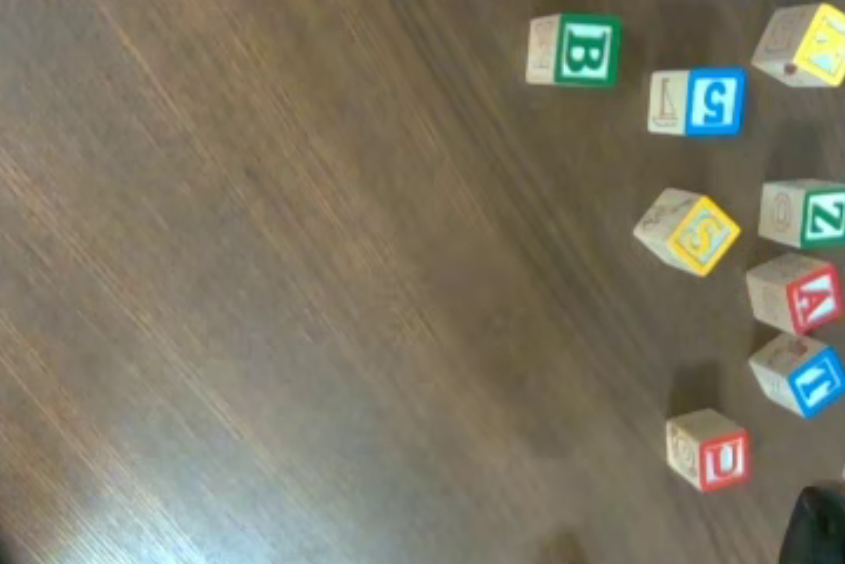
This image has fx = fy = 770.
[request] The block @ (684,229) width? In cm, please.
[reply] 4.1 centimeters
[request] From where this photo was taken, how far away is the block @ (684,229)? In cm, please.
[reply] 36.9 centimeters
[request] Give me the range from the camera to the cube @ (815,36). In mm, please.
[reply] 359 millimeters
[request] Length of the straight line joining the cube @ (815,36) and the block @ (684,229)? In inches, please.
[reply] 4.3 inches
